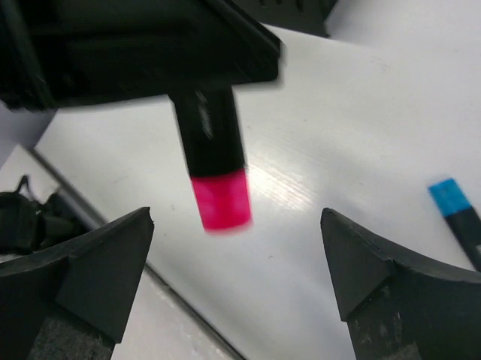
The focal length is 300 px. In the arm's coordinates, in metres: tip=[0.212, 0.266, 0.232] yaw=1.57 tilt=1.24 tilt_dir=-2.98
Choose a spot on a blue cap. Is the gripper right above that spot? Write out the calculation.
Blue cap: at (452, 202)
Going straight down, the gripper lands at: (235, 215)
Offset right in the picture ≈ 0.130 m
Offset up in the picture ≈ 0.040 m
Picture right, in the arm's axes = (cos(yaw), sin(yaw)) = (cos(1.57), sin(1.57)) = (0.001, 1.000)
Picture up, in the arm's axes = (-sin(yaw), cos(yaw)) = (-1.000, 0.001)
Move = offset right * picture right + offset up * picture up = 0.130 * (0.001, 1.000) + 0.040 * (-1.000, 0.001) = (-0.040, 0.130) m
Target = tip + move = (0.212, 0.266) + (-0.040, 0.130) = (0.172, 0.396) m
Length of the move = sqrt((-0.040)^2 + 0.130^2) = 0.136 m
Lined up (within 0.02 m)? 0.136 >= 0.02, so no
